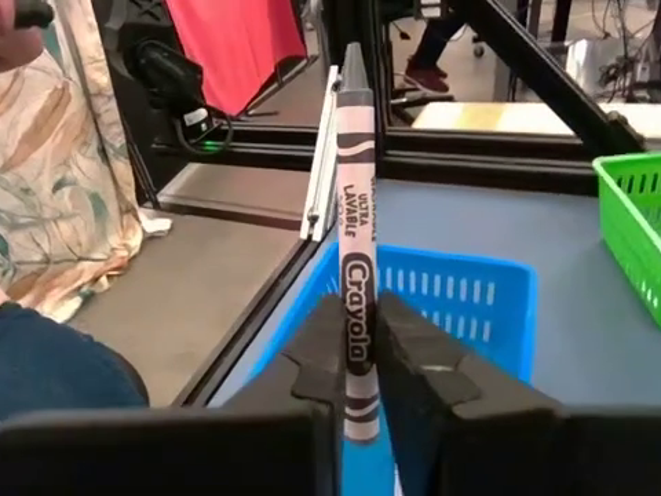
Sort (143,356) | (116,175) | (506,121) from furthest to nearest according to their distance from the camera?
(116,175)
(143,356)
(506,121)

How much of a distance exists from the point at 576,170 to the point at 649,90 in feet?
6.618

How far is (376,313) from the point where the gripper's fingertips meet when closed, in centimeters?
1.2

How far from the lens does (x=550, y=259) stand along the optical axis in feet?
1.036

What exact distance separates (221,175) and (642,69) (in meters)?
2.041

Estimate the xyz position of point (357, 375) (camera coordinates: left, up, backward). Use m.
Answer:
(-0.006, -0.030, -0.106)

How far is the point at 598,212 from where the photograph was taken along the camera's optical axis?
1.145ft

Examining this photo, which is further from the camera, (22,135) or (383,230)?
(22,135)

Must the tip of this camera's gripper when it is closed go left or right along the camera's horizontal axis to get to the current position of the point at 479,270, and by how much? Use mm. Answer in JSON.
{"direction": "right", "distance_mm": 71}

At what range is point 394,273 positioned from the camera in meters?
0.261

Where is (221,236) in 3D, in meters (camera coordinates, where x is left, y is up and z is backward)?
(0.470, 0.051, -1.912)

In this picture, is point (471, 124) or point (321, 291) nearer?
point (321, 291)

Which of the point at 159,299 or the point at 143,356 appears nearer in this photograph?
the point at 143,356

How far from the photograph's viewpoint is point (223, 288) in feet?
5.330

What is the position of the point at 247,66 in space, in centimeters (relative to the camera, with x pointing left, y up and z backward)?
(55.4, 120.3, -295.1)

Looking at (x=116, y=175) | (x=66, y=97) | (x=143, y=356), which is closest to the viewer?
(x=143, y=356)

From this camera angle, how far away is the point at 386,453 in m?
0.220

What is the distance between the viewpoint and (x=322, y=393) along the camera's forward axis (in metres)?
0.063

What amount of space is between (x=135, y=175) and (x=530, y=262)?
6.569 feet

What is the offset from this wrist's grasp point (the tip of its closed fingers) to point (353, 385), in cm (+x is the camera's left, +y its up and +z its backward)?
(0.2, -1.4, 0.3)

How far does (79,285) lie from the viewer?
170.5 centimetres

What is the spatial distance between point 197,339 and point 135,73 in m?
1.134

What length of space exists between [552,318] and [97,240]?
1.896 meters

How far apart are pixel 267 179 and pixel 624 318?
207.6cm

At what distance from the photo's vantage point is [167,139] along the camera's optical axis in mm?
529

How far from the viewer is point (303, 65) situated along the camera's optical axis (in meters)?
3.471

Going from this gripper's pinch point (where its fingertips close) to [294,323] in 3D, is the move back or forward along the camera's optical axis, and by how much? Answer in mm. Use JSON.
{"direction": "forward", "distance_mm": 126}
